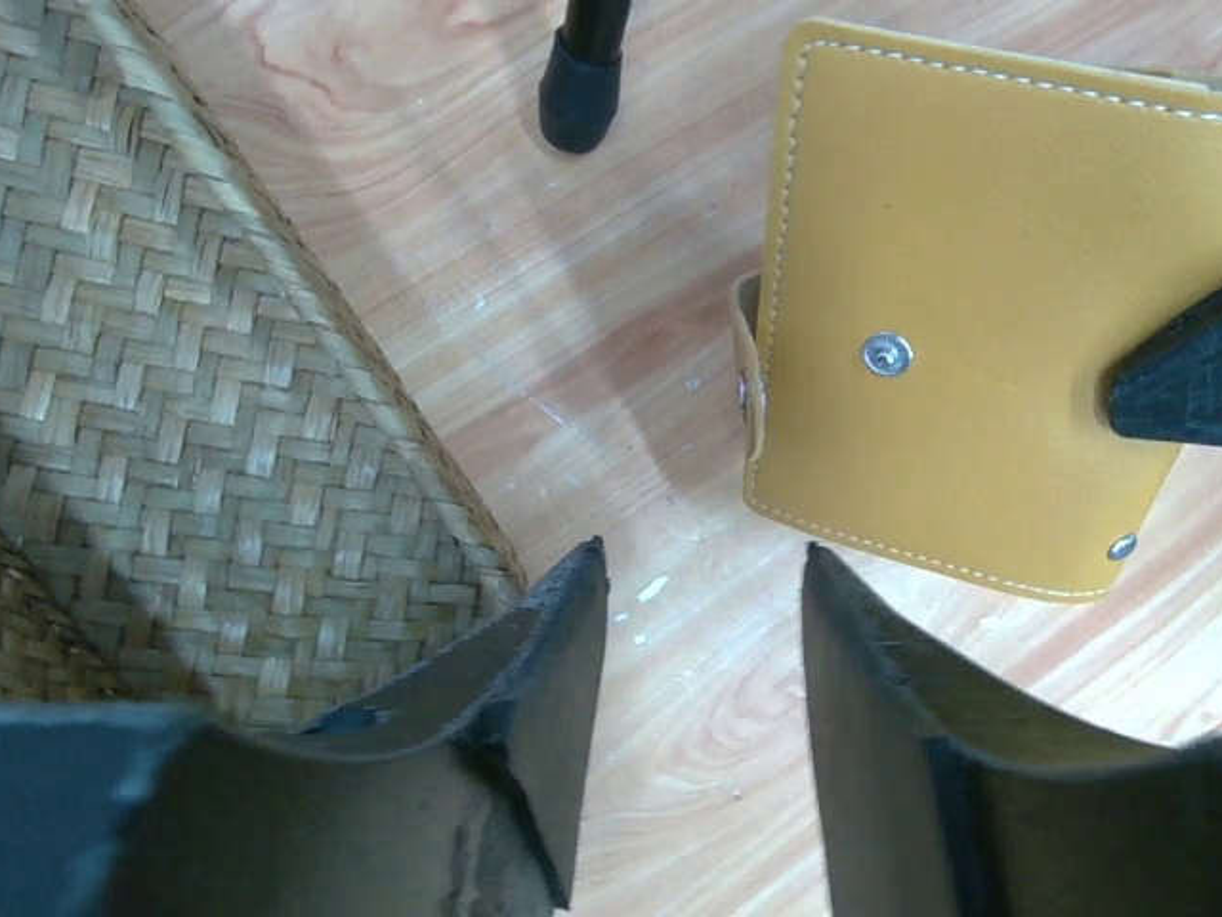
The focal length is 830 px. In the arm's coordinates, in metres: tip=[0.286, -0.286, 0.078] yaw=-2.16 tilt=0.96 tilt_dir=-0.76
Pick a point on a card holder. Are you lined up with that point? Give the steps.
Card holder: at (1026, 199)
Going straight down, the gripper lands at: (645, 545)
Gap right in the picture ≈ 0.038 m
Gap up in the picture ≈ 0.056 m
Picture right, in the arm's axes = (cos(yaw), sin(yaw)) = (cos(-2.16), sin(-2.16)) = (-0.556, -0.831)
Picture up, in the arm's axes = (-sin(yaw), cos(yaw)) = (0.831, -0.556)
Move = gap right × picture right + gap up × picture up = 0.038 × (-0.556, -0.831) + 0.056 × (0.831, -0.556) = (0.025, -0.063) m
Goal = tip + move = (0.286, -0.286) + (0.025, -0.063) = (0.311, -0.349) m
Length of the move = √(0.025² + (-0.063)²) = 0.068 m
Lined up (within 0.02 m)? 0.068 ≥ 0.02, so no
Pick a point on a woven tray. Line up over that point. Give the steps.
Woven tray: at (142, 383)
Going straight down, the gripper lands at: (645, 545)
Gap right in the picture ≈ -0.115 m
Gap up in the picture ≈ 0.036 m
Picture right, in the arm's axes = (cos(yaw), sin(yaw)) = (cos(-2.16), sin(-2.16)) = (-0.556, -0.831)
Picture up, in the arm's axes = (-sin(yaw), cos(yaw)) = (0.831, -0.556)
Move = gap right × picture right + gap up × picture up = -0.115 × (-0.556, -0.831) + 0.036 × (0.831, -0.556) = (0.094, 0.076) m
Goal = tip + move = (0.286, -0.286) + (0.094, 0.076) = (0.380, -0.210) m
Length of the move = √(0.094² + 0.076²) = 0.121 m
Lined up to begin with (within 0.02 m)? 0.121 ≥ 0.02, so no
